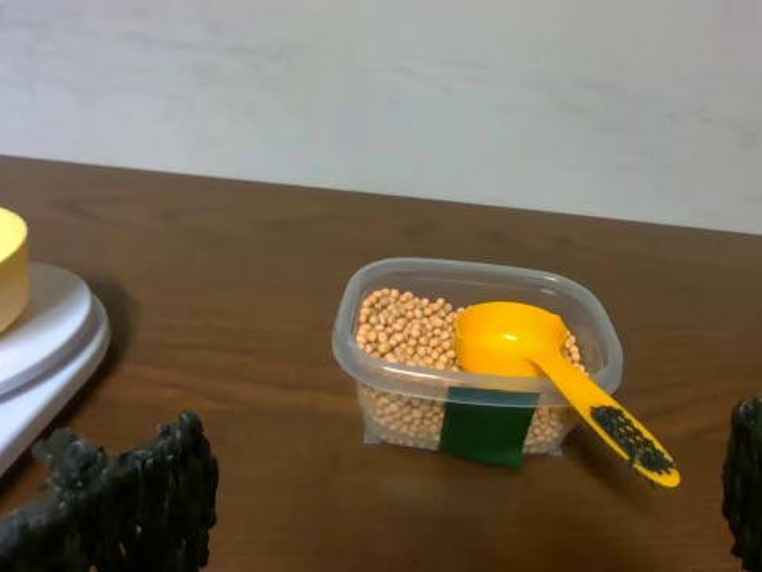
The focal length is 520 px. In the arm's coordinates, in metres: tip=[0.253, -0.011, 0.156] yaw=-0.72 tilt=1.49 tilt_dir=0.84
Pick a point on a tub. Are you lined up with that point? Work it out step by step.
Tub: pixel (370, 382)
Where the gripper would land if it went straight down: below the picture
Gap right in the picture ~ -0.034 m
Gap up in the picture ~ 0.130 m
Picture right, in the arm's axes = (cos(yaw), sin(yaw)) = (cos(-0.72), sin(-0.72)) = (0.752, -0.659)
Picture up, in the arm's axes = (-sin(yaw), cos(yaw)) = (0.659, 0.752)
Move = gap right * picture right + gap up * picture up = -0.034 * (0.752, -0.659) + 0.130 * (0.659, 0.752) = (0.060, 0.120) m
New position = tip + move = (0.253, -0.011) + (0.060, 0.120) = (0.313, 0.109) m
Length of the move = sqrt(0.060**2 + 0.120**2) = 0.134 m
Lined up (within 0.02 m)? 0.134 >= 0.02, so no
